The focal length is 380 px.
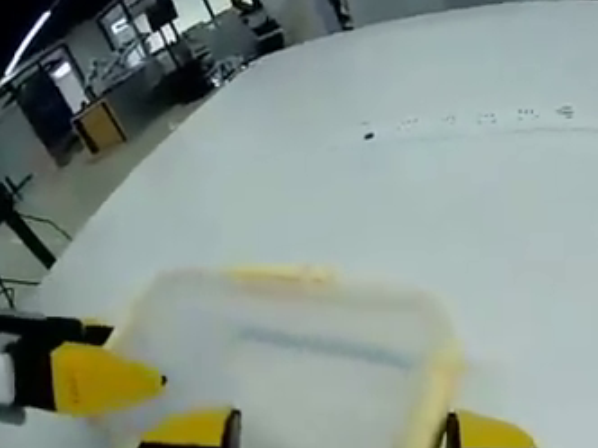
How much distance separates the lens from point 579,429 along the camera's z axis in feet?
0.396

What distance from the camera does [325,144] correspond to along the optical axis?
425mm

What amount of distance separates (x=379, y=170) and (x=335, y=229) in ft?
0.266

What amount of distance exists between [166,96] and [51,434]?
17.414 ft

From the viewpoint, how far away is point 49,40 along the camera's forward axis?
448.2 cm

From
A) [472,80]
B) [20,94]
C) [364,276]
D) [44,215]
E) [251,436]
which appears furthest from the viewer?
[20,94]

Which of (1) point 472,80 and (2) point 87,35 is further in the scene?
(2) point 87,35

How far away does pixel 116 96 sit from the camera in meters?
4.358

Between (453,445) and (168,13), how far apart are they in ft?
15.550

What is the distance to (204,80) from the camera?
179.88 inches

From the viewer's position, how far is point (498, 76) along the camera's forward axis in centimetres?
40.1

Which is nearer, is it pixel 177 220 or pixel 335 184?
pixel 335 184

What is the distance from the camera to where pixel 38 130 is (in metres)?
4.792

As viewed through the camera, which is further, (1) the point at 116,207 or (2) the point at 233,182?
(1) the point at 116,207

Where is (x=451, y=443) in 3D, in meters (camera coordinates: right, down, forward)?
(0.039, 0.058, 0.082)

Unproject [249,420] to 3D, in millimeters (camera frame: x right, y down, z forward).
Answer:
(-31, 113, 198)

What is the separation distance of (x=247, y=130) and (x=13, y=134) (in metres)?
5.979

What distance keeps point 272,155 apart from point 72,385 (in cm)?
37.6

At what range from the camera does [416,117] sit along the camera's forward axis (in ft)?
1.284

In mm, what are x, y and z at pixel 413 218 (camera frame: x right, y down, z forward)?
(86, -4, 276)

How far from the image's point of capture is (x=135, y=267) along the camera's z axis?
1.303ft

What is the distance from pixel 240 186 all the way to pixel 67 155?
611.6 cm

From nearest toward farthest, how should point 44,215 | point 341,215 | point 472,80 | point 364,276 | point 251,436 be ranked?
point 251,436
point 364,276
point 341,215
point 472,80
point 44,215
